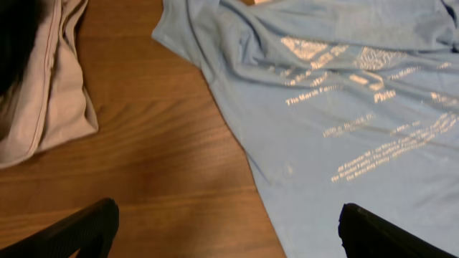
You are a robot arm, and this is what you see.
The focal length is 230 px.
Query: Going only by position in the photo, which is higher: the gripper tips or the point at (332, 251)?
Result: the gripper tips
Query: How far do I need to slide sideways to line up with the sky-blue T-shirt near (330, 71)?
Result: 14.5 centimeters to the right
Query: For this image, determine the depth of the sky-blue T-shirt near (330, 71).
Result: 33.6 centimeters
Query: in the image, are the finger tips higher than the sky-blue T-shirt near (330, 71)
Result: no
